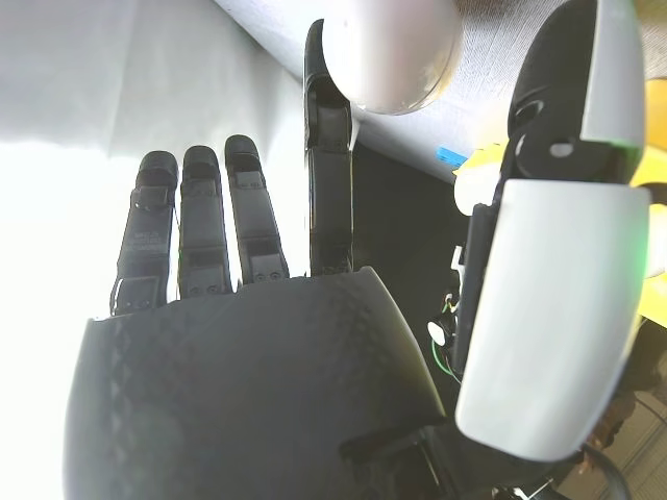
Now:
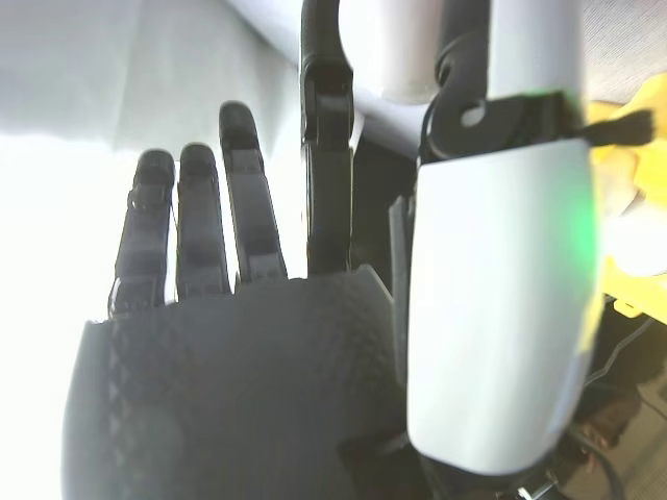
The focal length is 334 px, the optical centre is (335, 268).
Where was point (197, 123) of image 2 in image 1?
[192, 128]
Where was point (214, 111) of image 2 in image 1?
[209, 116]
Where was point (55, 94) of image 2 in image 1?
[51, 99]
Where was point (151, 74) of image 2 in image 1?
[146, 79]
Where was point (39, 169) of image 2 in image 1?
[34, 174]
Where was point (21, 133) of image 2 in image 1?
[16, 139]
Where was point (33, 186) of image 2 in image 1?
[29, 192]
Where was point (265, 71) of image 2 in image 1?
[259, 76]
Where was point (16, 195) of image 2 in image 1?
[11, 201]
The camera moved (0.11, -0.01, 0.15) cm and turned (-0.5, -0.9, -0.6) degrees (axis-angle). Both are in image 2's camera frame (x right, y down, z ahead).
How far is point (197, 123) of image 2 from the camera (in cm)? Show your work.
Match in image 1: (192, 128)
Lens distortion: small
With the camera's turn undone = (192, 128) rotated by (0.5, 0.9, 0.6) degrees = (199, 124)
Disparity in x = 199 - 197 = 2 px, too small to triangulate
Depth by eye ≈ 28.8 cm
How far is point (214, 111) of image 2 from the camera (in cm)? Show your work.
Match in image 1: (209, 116)
Lens distortion: small
With the camera's turn undone = (209, 116) rotated by (0.5, 0.9, 0.6) degrees = (216, 112)
Disparity in x = 216 - 214 = 2 px, too small to triangulate
Depth by eye ≈ 29.7 cm
